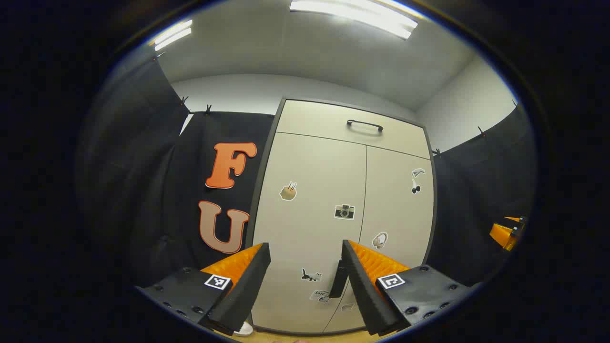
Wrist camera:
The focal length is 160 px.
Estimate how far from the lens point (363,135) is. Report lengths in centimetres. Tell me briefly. Seen from the camera, point (363,135) lies at a depth of 41.6 centimeters.
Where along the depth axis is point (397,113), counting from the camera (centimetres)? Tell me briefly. The camera sees point (397,113) at a depth of 179.5 centimeters.
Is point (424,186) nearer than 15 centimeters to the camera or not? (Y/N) N.
